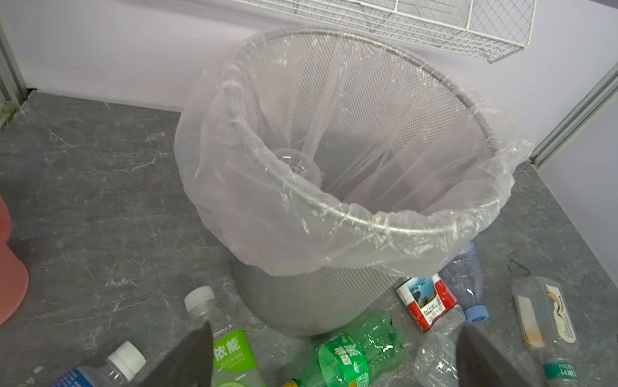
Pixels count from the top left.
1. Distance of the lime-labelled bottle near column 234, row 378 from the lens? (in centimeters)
34.0 centimeters from the camera.
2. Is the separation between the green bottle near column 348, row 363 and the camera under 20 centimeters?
no
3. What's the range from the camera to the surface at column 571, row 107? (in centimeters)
Roughly 73.4 centimeters.
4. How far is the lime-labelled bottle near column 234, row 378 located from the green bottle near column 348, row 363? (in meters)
My estimate is 0.122 meters.
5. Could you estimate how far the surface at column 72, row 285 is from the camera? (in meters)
Looks like 0.408 meters.
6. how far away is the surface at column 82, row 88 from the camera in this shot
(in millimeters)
The depth is 591 millimeters.
